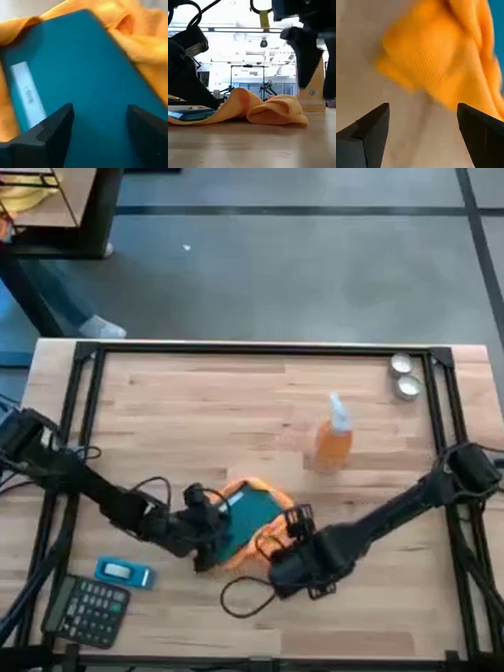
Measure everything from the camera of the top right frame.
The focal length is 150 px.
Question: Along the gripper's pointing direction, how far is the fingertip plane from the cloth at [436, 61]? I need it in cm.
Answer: 2.6

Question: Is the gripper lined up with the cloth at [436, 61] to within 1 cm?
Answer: No.

